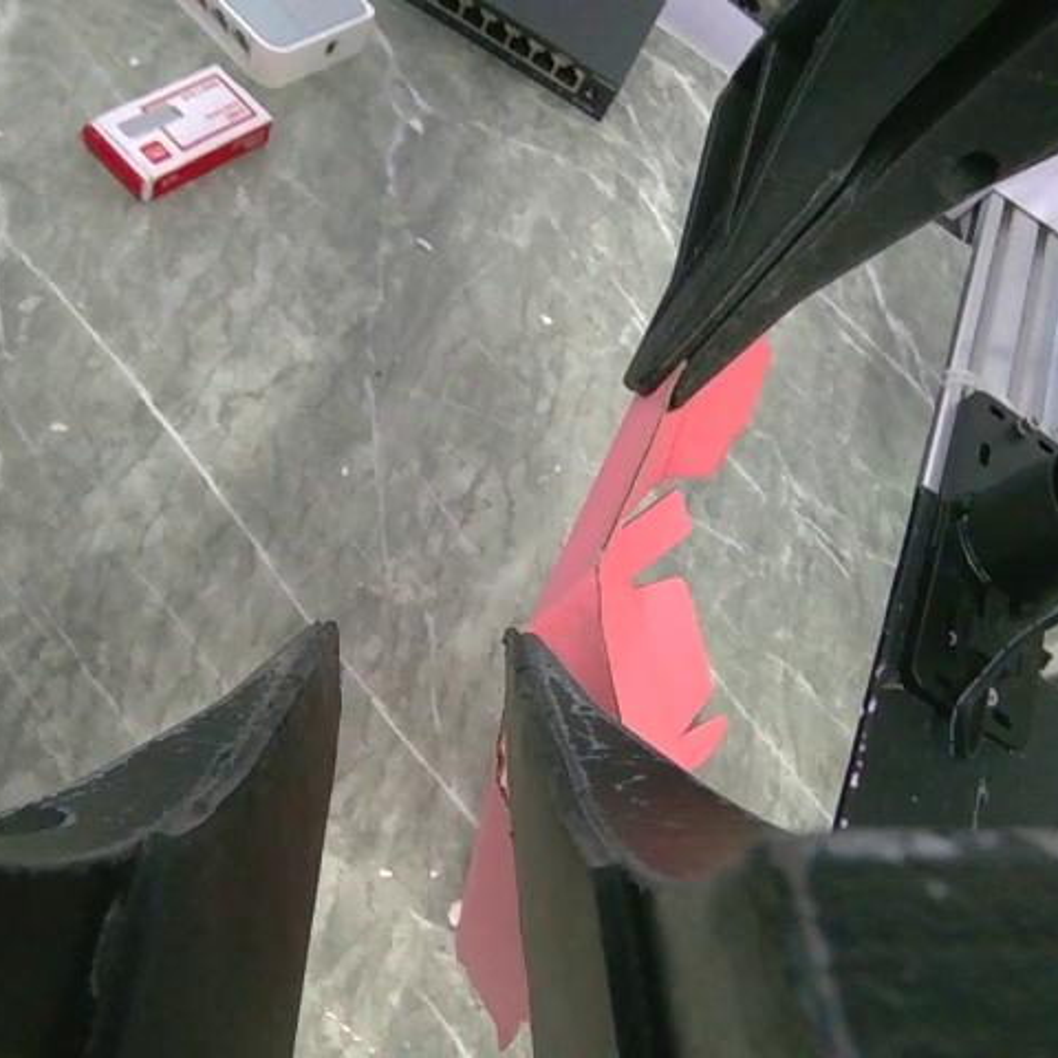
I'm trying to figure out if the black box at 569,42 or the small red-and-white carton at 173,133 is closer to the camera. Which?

The small red-and-white carton.

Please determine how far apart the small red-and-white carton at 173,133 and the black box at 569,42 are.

8.9 inches.

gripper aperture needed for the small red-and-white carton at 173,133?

1.6 inches.

